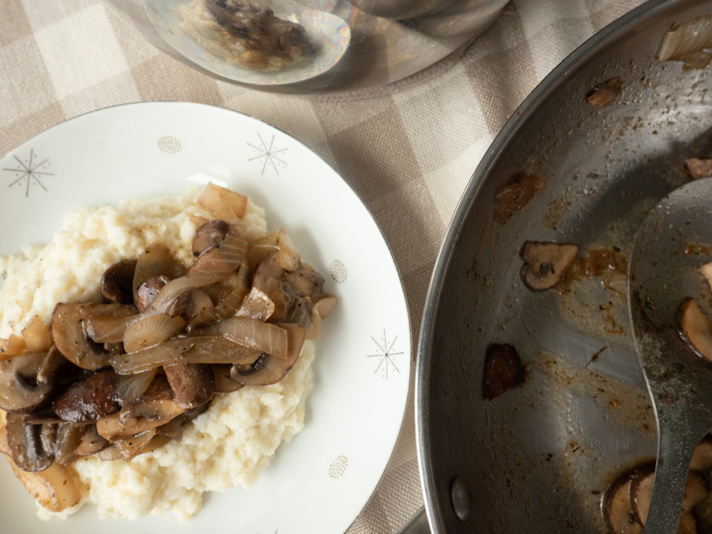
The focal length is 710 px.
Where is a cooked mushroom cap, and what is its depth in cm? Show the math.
Location: (90, 398)
Endpoints: (57, 413), (118, 384)
Size in pixels = sqrt((118 - 57)**2 + (413 - 384)**2) = 68 px
Real size ~ 2.7 cm
Distance from the camera = focal length * real size / size in pixels = 710 * 2.7 / 68 = 28.2 cm
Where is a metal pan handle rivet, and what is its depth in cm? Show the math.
Location: (460, 498)
Endpoints: (457, 476), (463, 520)
Size in pixels = sqrt((463 - 457)**2 + (520 - 476)**2) = 44 px
Real size ~ 1.8 cm
Distance from the camera = focal length * real size / size in pixels = 710 * 1.8 / 44 = 29.0 cm
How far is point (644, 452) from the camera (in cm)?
32.1
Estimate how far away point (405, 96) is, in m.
0.331
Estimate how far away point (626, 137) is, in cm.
31.9
